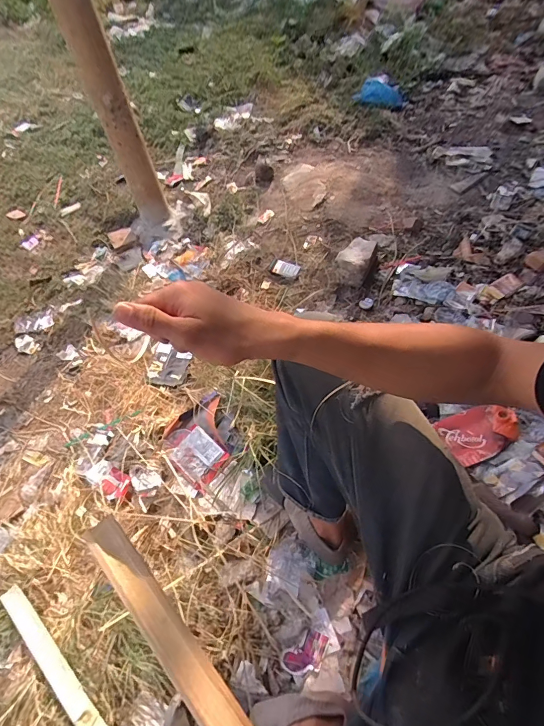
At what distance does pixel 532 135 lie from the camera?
149.1cm

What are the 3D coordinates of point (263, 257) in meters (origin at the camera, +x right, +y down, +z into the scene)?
(-0.030, -0.352, 1.350)

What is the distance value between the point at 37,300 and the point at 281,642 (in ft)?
4.16

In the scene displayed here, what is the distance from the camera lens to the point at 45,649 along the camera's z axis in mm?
701

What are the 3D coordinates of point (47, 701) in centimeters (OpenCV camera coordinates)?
(-40.5, 61.2, 65.7)

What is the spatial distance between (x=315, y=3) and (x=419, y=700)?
2.91m

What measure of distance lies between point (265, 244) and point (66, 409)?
0.83 meters

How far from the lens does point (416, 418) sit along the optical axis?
1.559ft

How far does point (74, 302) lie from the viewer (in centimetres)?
131.9

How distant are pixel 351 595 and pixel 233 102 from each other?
6.943ft

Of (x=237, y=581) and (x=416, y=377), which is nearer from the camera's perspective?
(x=416, y=377)

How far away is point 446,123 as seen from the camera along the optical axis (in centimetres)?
165.7

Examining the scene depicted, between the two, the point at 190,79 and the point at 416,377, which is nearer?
the point at 416,377

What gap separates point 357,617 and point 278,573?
0.564ft

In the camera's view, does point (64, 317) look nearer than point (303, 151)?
Yes

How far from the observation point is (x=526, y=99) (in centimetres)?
158.2

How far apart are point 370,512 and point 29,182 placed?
202.7 centimetres

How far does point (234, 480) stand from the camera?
902 millimetres

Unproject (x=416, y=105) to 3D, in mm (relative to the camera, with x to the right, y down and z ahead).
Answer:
(608, -1071, 1722)

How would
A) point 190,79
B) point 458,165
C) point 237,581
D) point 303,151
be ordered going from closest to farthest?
point 237,581
point 458,165
point 303,151
point 190,79

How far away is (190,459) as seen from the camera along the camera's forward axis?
94.2cm

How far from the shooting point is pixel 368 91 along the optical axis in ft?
5.86

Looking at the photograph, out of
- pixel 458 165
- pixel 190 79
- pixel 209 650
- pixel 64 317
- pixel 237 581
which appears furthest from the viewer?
pixel 190 79
